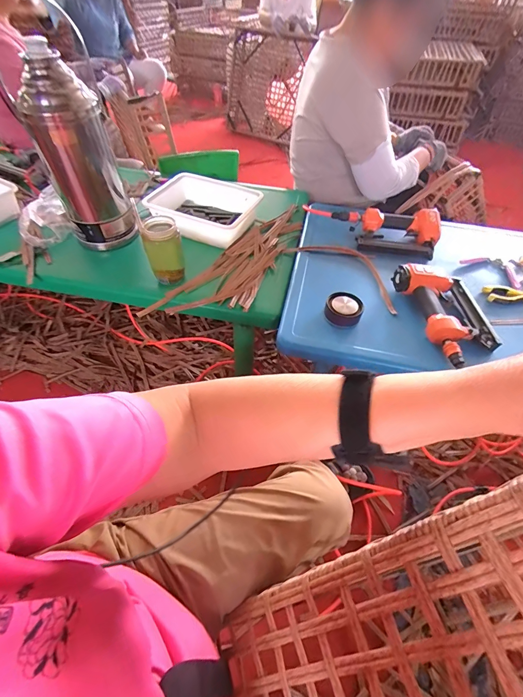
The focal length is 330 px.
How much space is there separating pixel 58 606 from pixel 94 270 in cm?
73.7

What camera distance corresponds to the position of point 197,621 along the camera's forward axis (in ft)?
1.276

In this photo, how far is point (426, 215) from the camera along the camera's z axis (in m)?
0.841

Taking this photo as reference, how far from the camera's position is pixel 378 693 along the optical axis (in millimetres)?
265

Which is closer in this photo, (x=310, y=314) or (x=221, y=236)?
(x=310, y=314)

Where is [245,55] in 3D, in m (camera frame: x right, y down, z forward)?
(-0.098, -1.833, 2.067)

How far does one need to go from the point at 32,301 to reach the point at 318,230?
102.3cm

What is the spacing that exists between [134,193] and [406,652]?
106.3 cm

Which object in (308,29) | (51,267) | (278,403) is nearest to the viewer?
(278,403)

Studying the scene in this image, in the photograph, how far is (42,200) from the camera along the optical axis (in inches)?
30.28

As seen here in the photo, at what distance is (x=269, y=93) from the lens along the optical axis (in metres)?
2.192

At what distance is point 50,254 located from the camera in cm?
76.1

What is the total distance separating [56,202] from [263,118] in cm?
199.8

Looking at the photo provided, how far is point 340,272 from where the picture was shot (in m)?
0.765

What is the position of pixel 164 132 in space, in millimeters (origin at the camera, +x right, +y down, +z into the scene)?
(-378, -840, 1286)

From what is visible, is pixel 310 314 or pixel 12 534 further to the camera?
pixel 310 314

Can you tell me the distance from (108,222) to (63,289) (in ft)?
0.586

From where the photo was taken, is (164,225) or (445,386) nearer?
(445,386)

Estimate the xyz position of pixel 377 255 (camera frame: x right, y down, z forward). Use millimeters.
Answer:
(295, -237, 842)

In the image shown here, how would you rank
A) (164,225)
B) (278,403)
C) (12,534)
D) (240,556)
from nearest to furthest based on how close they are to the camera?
1. (12,534)
2. (278,403)
3. (240,556)
4. (164,225)

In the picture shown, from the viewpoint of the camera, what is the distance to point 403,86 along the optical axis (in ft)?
5.974

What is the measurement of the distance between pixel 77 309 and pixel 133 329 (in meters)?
0.232

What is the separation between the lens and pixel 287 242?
33.56 inches
